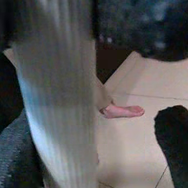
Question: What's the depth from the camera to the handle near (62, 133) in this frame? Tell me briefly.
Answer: Somewhere near 66 mm.

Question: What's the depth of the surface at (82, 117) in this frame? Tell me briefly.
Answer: Somewhere near 66 mm.

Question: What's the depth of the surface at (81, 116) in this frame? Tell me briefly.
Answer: Somewhere near 65 mm.

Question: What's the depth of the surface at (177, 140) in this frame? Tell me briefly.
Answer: Somewhere near 82 mm.

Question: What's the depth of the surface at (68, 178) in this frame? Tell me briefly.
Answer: Somewhere near 76 mm.

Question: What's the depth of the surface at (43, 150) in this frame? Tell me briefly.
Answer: Somewhere near 71 mm.

